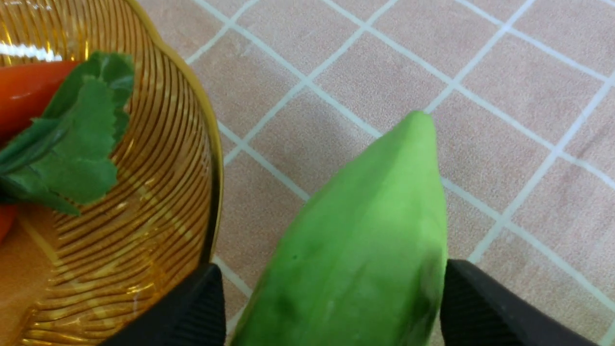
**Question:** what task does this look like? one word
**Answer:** Grasping

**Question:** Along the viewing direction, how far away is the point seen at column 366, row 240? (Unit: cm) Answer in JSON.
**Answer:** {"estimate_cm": 10.6}

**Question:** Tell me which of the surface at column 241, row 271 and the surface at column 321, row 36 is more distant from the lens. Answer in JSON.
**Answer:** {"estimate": "surface at column 321, row 36"}

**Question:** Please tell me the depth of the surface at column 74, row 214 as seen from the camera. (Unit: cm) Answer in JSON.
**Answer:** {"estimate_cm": 15.5}

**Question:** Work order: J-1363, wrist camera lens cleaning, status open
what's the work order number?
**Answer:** The work order number is J-1363.

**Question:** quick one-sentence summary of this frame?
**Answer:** A smooth green object sits between two dark gripper fingertips over a tan surface with a pale grid, next to an amber ribbed bowl with red items and green leaves in it.

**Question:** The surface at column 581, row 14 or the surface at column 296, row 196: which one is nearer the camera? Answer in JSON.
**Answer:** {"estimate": "surface at column 296, row 196"}

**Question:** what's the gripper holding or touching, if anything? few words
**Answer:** a smooth green object

